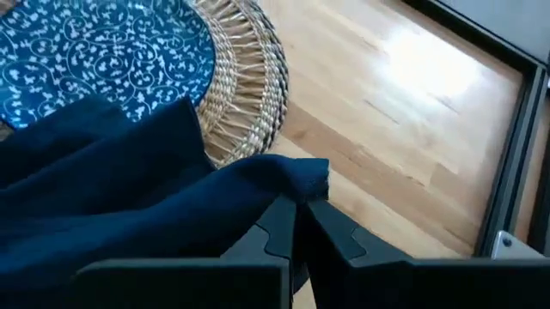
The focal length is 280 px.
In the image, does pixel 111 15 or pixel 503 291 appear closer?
pixel 503 291

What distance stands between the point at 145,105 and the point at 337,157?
0.694 ft

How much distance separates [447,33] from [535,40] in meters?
0.151

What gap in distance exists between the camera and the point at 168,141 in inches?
10.47

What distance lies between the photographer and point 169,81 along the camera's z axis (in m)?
0.299

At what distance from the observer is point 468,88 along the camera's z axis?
391 millimetres

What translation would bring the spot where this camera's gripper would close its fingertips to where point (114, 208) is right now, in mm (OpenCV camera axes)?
(-150, 28, 136)

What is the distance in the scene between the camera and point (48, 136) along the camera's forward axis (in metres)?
0.249

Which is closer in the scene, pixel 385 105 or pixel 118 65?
pixel 118 65

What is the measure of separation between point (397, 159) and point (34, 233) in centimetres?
35.7

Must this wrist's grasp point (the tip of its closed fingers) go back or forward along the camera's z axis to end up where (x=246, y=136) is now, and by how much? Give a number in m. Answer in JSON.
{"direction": "forward", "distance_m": 0.192}

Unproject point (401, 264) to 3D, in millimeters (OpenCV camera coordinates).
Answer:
(18, 16, 39)

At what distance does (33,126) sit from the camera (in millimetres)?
248

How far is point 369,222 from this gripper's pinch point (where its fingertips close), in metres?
0.212

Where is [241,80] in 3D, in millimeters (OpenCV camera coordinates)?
(-36, -88, 327)

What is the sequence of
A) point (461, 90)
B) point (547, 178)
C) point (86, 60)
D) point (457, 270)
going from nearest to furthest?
1. point (457, 270)
2. point (86, 60)
3. point (547, 178)
4. point (461, 90)

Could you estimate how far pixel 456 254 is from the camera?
29.7cm

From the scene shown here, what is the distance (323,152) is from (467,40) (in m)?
0.323

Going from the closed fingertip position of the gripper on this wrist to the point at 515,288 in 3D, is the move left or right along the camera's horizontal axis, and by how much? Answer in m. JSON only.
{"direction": "right", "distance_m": 0.021}

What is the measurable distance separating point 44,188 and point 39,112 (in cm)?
8.1

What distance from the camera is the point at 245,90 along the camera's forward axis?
1.061 ft

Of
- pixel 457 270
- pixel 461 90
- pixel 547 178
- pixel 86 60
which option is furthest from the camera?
pixel 461 90

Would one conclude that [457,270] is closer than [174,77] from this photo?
Yes

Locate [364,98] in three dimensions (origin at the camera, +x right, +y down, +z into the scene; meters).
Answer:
(0.116, -0.072, 0.353)

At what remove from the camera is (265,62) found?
341 millimetres

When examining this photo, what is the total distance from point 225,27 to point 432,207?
1.075ft

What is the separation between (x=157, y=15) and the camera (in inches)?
12.91
